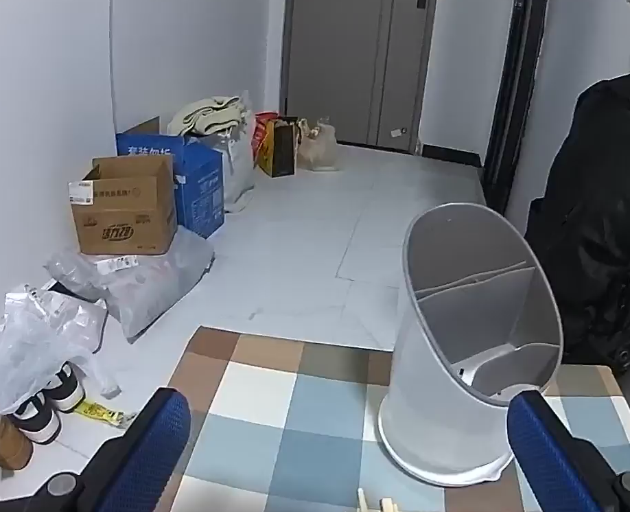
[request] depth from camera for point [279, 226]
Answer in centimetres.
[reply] Point [279, 226] sits about 151.6 centimeters away.
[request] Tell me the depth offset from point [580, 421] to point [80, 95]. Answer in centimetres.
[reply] Approximately 67.8 centimeters.
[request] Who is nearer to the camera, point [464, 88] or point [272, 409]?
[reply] Point [272, 409].
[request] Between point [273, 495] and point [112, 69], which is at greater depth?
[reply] Point [112, 69] sits farther back.
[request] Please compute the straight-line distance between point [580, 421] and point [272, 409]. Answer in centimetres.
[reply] ~27.9 centimeters
